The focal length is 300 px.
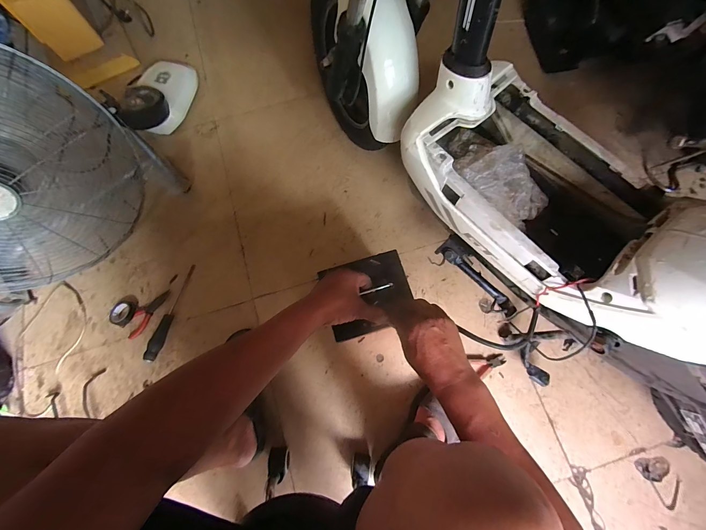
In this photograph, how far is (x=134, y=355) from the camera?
73.8 cm

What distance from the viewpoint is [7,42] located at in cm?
99.8

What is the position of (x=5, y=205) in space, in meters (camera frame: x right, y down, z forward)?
(-0.641, -0.110, 0.552)

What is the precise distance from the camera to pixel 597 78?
914 millimetres

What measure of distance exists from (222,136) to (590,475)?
1303 millimetres

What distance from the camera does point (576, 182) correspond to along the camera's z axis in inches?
23.48

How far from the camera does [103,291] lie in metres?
0.791

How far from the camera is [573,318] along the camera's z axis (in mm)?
457

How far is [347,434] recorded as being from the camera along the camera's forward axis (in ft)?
2.270

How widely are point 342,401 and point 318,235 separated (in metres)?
0.426

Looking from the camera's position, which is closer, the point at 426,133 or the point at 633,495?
the point at 426,133

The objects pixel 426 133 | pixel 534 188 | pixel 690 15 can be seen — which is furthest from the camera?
pixel 690 15

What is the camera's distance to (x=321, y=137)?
91.8 cm

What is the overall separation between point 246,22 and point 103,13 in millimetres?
496

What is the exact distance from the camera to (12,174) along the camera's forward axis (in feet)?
1.836

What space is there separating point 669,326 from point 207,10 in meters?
1.584

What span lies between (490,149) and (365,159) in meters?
0.414

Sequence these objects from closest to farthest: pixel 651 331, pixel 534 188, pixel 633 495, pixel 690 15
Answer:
pixel 651 331 → pixel 534 188 → pixel 633 495 → pixel 690 15

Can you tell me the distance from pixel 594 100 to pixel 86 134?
58.21 inches

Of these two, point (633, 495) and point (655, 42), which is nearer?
point (633, 495)

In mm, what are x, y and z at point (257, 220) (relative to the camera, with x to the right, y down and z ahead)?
(-266, -125, 835)

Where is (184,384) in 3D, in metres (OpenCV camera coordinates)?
(-0.167, 0.118, 0.297)

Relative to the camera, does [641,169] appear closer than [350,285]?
No
